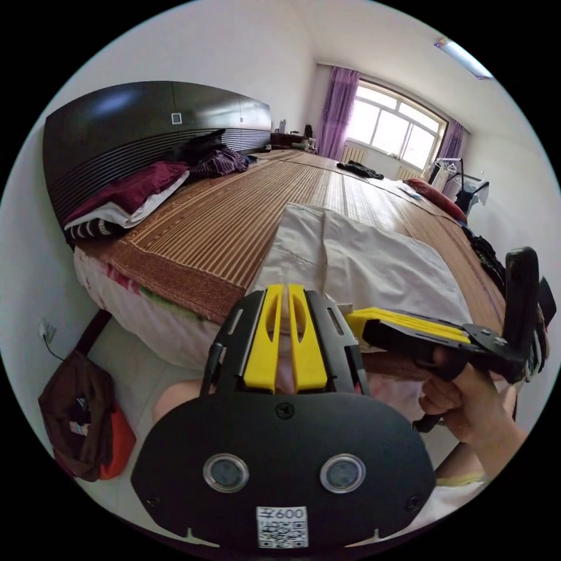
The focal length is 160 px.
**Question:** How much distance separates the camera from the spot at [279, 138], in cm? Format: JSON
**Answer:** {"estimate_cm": 188.4}

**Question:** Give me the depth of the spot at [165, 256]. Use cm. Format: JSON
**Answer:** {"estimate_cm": 27.6}

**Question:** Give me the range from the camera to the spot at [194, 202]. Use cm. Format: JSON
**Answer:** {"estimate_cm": 43.7}

